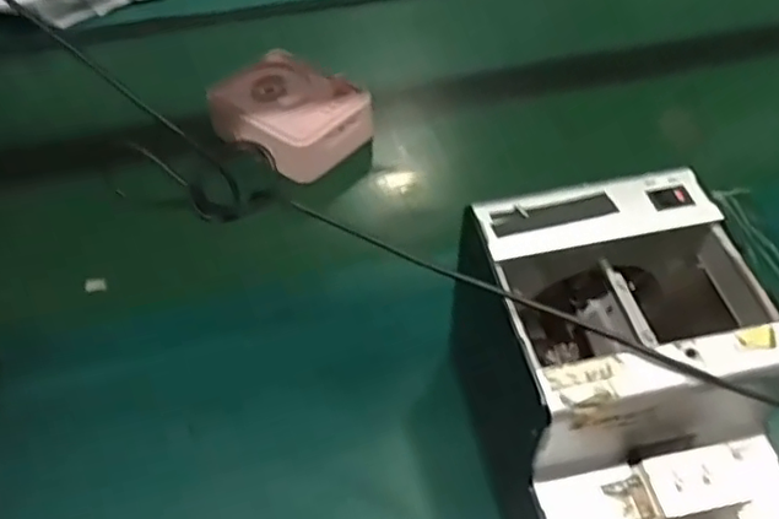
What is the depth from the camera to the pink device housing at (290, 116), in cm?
63.6
